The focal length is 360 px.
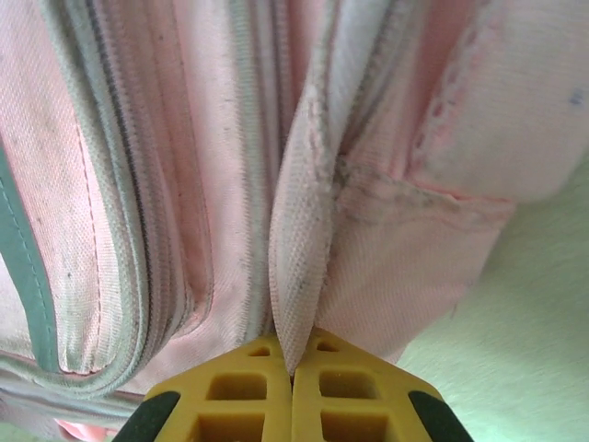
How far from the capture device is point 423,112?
87 mm

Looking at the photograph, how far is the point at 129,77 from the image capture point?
0.266 ft

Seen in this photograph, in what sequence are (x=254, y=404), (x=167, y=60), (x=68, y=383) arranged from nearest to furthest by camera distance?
(x=254, y=404) → (x=167, y=60) → (x=68, y=383)

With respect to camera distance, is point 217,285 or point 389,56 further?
point 217,285

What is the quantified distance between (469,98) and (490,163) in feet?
0.058

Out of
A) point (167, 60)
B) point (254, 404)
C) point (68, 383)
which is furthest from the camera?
point (68, 383)

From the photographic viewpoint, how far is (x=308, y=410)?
0.059 metres

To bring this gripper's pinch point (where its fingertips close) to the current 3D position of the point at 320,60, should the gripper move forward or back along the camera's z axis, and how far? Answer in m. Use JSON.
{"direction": "back", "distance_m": 0.023}

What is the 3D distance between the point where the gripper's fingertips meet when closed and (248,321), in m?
0.018

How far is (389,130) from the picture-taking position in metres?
0.083

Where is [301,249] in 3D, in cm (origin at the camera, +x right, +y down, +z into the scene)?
(0.1, 0.6, 7.5)

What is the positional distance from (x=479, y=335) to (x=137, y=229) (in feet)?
0.342

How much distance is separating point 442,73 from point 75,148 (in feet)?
0.345

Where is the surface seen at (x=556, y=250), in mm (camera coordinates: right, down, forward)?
(72, 8, 99)

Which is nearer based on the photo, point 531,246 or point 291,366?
point 291,366

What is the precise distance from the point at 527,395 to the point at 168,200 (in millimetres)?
116

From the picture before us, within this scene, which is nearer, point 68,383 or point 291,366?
point 291,366

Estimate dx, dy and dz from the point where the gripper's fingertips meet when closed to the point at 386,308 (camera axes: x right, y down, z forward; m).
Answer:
(0.024, -0.011, 0.008)

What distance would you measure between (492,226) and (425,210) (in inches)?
0.87

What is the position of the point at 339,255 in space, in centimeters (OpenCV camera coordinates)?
(1.1, 0.9, 9.4)

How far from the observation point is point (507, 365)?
10.6 cm

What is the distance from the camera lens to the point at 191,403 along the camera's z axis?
0.060 meters

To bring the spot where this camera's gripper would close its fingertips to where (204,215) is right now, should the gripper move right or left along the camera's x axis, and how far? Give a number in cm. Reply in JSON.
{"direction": "left", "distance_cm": 2.7}

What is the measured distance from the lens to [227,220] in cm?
9.8

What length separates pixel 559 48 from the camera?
0.077 metres

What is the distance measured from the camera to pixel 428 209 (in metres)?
0.094

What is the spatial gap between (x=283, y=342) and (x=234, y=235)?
0.032 m
